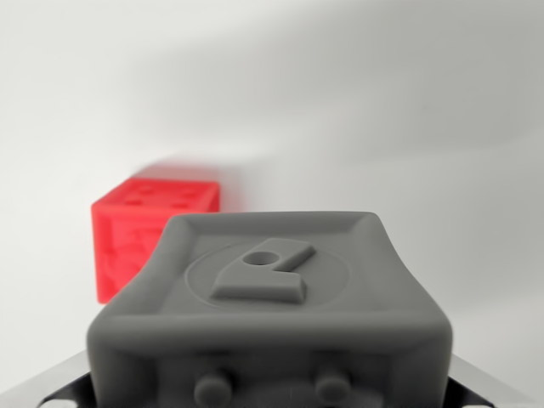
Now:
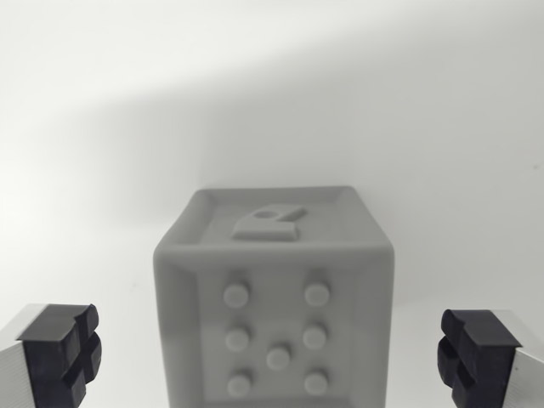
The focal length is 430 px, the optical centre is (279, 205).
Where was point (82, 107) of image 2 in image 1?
out of view
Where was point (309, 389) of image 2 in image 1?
out of view
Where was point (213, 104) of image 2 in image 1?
out of view
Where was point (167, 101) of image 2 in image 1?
out of view
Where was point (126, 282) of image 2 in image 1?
[420, 106]
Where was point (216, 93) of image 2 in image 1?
out of view
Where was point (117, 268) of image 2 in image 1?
[416, 95]
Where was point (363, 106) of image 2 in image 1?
out of view
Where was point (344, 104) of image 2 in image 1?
out of view
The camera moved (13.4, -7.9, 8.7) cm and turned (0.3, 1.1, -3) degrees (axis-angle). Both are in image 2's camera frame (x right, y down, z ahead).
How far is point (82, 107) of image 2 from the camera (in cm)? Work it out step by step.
Same point in image 1: out of view, so can't triangulate
Depth ≈ 14.1 cm
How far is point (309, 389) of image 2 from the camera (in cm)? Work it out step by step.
Same point in image 1: out of view, so can't triangulate
Depth ≈ 11.1 cm
